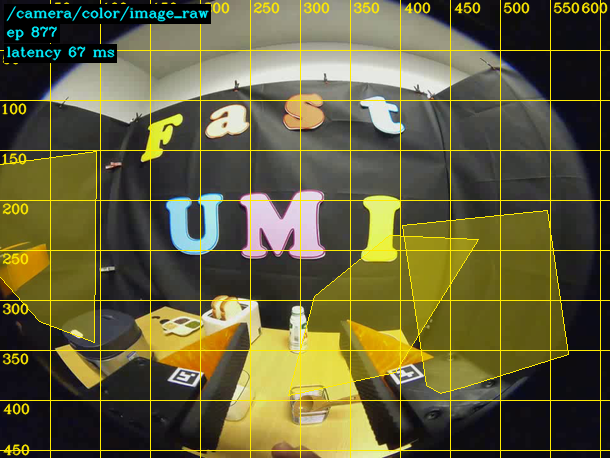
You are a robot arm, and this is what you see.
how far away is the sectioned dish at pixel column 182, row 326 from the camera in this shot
63.1 centimeters
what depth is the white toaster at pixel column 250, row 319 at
62.4 centimeters
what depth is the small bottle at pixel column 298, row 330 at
55.6 centimeters
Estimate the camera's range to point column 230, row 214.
85.9 centimeters
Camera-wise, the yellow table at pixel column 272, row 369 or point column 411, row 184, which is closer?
the yellow table at pixel column 272, row 369
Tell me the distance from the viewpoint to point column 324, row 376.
43.1 centimeters
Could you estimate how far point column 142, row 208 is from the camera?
82.5 centimeters
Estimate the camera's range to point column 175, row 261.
85.9 centimeters
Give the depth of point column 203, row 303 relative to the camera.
84.8 centimeters
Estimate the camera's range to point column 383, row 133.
83.3 centimeters
